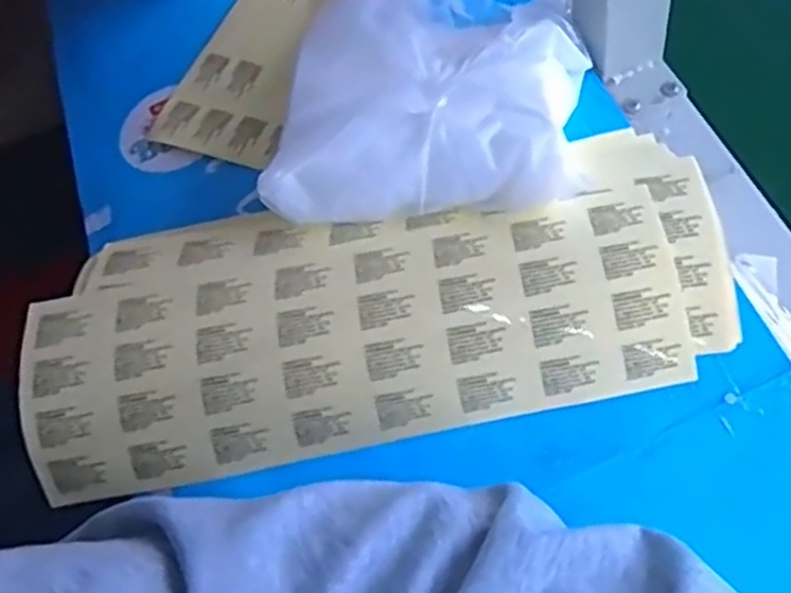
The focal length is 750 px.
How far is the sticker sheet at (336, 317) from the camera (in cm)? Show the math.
Edge pixels: (20, 391), (725, 249)
True span: about 33.7 cm
Span in pixels = sqrt((725 - 20)^2 + (391 - 249)^2) = 719 px
Distance from the camera = focal length * true span / span in pixels = 750 * 33.7 / 719 = 35.2 cm
